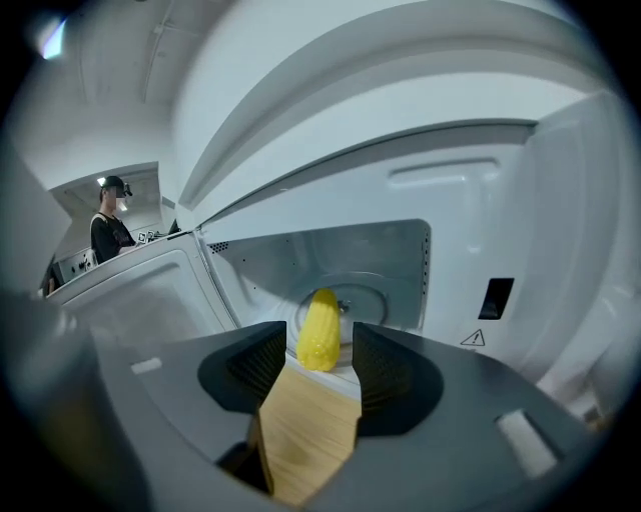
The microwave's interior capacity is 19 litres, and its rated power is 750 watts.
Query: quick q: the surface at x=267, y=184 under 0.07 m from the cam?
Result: no
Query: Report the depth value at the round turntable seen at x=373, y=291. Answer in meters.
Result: It's 0.298 m away.
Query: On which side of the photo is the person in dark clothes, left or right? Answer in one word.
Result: Left
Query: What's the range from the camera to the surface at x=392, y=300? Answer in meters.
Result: I'd estimate 0.258 m.
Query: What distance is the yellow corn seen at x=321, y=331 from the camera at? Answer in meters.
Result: Looks like 0.171 m.
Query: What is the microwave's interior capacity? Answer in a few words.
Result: 19 litres
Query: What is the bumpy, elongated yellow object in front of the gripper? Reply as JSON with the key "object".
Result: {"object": "corn cob"}
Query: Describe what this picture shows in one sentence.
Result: A gripper with dark jaws is in front of an open white microwave with a yellow corn cob, while a person in dark clothes stands in the background on the left.
